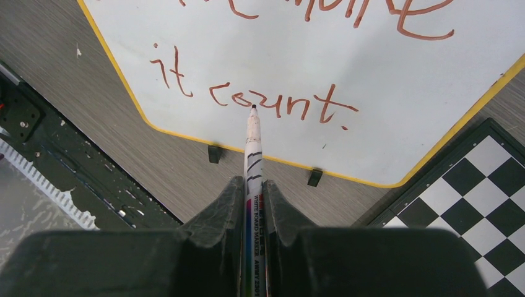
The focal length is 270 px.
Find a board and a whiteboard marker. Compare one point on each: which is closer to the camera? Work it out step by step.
Board: pixel (298, 50), depth ≈ 21.5 cm
Whiteboard marker: pixel (252, 155), depth ≈ 14.5 cm
Comparison: 14.5 < 21.5
Answer: whiteboard marker
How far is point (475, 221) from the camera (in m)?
0.329
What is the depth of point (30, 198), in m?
0.463
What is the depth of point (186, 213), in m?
0.419
